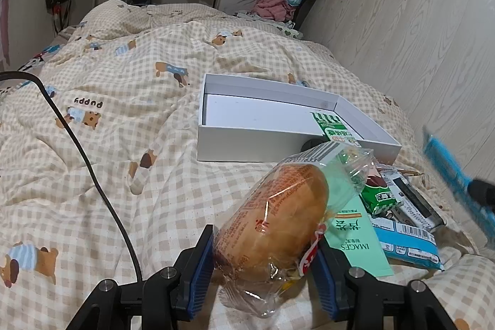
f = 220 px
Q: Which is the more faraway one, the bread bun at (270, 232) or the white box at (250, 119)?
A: the white box
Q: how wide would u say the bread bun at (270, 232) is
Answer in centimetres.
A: 3.3 centimetres
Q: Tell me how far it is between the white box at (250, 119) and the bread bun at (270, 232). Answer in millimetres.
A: 246 millimetres
